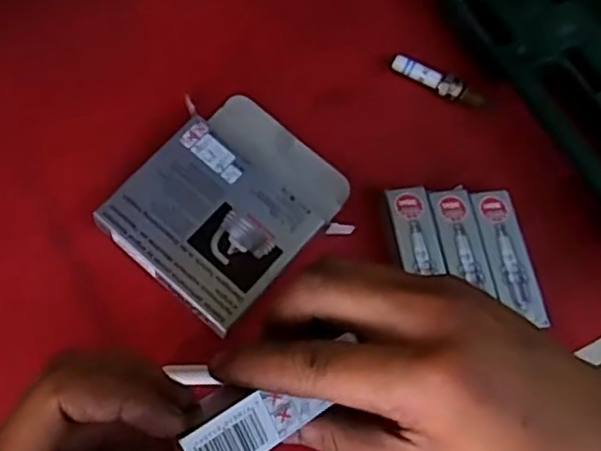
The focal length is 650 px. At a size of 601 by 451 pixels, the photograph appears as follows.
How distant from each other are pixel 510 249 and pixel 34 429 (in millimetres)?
282

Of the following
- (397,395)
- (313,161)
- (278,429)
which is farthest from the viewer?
(313,161)

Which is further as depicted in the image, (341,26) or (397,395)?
(341,26)

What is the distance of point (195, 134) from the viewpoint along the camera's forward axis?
38.6cm

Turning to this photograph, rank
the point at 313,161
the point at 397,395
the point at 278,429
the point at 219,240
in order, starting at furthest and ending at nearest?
1. the point at 313,161
2. the point at 219,240
3. the point at 278,429
4. the point at 397,395

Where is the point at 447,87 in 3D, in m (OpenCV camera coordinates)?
(0.096, -0.092, 0.439)

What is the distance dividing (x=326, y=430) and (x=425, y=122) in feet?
0.800

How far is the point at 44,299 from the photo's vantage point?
1.250 feet

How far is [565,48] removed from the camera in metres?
0.450

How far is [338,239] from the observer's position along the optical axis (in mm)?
403

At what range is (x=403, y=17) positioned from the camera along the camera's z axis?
1.478 ft

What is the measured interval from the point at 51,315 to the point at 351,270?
0.212m

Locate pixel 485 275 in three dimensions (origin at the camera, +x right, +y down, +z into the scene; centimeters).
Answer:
(10.5, 2.8, 38.8)

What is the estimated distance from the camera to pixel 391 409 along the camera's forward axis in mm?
233

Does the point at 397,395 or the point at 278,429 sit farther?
the point at 278,429

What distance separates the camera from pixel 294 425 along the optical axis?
0.264 meters

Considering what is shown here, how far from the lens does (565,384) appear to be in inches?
10.06

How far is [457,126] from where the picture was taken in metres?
0.439

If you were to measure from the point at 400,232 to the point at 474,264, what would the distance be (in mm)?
46

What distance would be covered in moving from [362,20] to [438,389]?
0.977 ft

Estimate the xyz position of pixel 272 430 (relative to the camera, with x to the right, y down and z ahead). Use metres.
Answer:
(-0.012, 0.081, 0.259)

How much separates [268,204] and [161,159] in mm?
69

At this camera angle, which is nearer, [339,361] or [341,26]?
[339,361]
